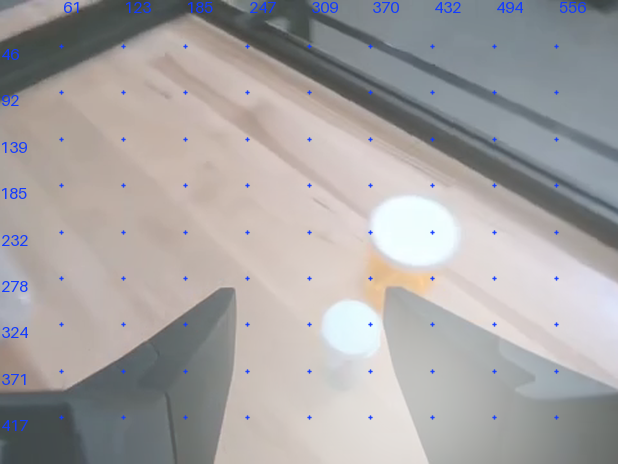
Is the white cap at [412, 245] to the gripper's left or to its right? right
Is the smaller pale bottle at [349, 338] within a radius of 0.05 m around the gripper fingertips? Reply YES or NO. NO
